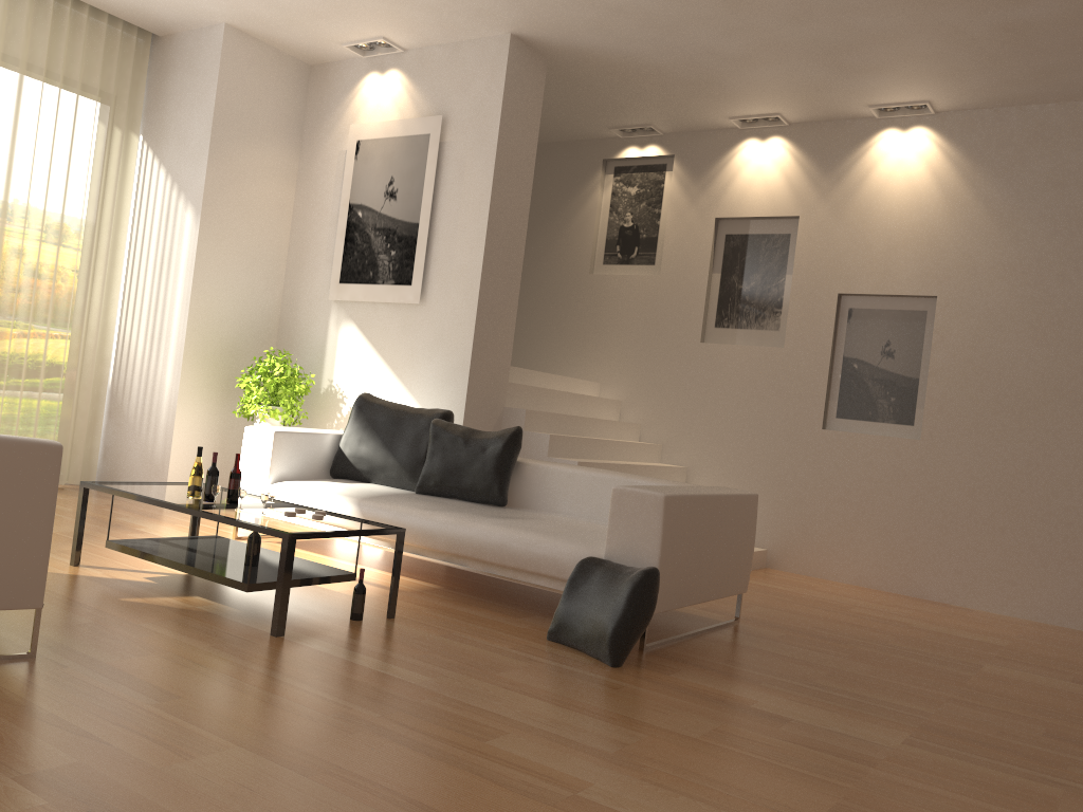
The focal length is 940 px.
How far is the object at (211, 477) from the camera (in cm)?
454.5
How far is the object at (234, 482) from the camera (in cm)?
459.2
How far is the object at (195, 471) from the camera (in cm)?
460.3
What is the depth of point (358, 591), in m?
4.277
